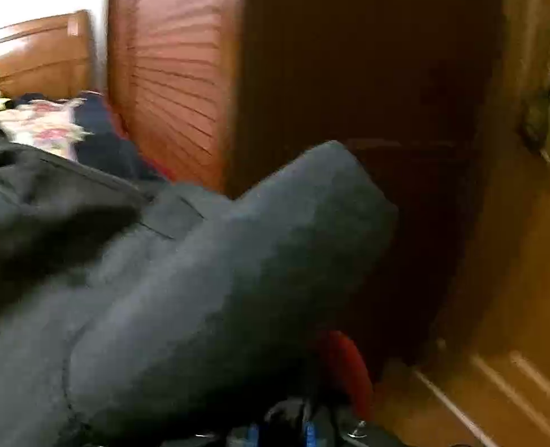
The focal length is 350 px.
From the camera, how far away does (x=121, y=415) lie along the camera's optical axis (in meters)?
0.07

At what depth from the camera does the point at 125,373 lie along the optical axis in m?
0.07

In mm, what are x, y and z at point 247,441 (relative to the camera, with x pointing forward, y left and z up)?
(69, 7, -49)

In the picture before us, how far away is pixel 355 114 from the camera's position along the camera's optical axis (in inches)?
24.00

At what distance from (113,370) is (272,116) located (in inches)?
20.42

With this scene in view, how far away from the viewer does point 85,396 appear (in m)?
0.07

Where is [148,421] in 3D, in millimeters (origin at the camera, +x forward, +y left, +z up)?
(70, 31, -46)

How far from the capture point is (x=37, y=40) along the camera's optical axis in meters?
1.42

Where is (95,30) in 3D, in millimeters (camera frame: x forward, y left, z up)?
(1634, 1040, 1170)

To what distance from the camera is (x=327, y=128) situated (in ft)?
1.98

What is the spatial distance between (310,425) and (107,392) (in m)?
0.05

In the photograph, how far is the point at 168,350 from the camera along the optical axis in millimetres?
72

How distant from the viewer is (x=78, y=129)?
94.3 cm

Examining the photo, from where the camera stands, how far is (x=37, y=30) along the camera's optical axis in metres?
1.40

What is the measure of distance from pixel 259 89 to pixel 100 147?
17.79 inches
